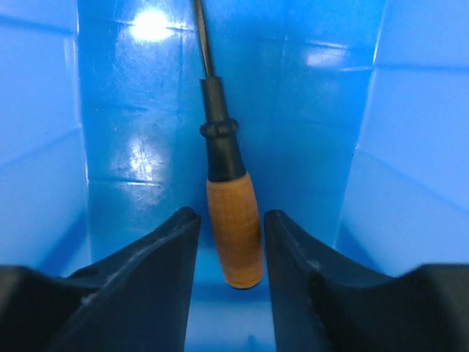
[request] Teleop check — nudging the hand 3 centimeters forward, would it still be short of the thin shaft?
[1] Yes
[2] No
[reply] 1
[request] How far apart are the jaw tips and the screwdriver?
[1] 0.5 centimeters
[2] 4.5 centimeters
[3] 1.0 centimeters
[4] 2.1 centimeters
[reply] 4
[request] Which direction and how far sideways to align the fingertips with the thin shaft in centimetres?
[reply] left: 1.0 centimeters
